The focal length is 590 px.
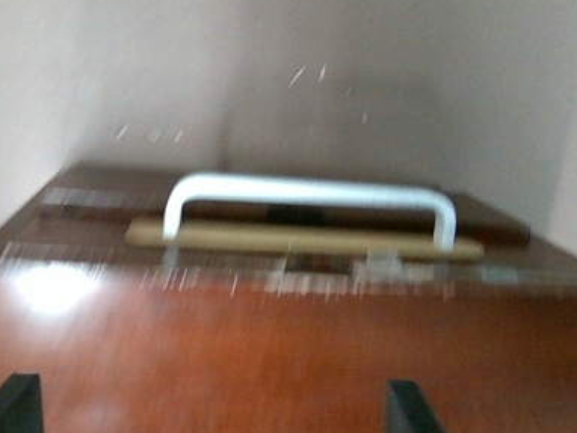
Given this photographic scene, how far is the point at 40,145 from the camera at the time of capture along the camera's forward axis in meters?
0.44

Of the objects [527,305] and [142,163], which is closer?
[527,305]

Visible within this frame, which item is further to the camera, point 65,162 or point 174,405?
point 65,162

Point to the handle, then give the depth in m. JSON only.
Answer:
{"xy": [308, 198], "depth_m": 0.324}

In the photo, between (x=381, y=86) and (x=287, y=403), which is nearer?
(x=287, y=403)

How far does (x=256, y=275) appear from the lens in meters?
0.28

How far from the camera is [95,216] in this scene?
333 mm

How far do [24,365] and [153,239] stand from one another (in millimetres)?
88

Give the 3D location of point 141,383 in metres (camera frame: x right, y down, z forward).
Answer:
(-0.072, 0.082, 0.281)

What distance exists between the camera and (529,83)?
498mm

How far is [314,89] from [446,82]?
4.27 inches

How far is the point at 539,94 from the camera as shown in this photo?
0.50 meters

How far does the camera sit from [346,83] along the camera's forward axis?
0.47 metres

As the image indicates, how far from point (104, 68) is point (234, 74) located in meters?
0.10

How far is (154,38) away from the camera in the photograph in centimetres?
43.6

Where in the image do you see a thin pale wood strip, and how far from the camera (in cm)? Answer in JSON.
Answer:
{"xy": [302, 237], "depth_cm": 32.6}

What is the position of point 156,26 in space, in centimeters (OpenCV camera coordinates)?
(-10.0, -14.5, 43.4)

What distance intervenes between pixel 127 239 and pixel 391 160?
0.868 feet

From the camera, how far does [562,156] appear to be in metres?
0.52
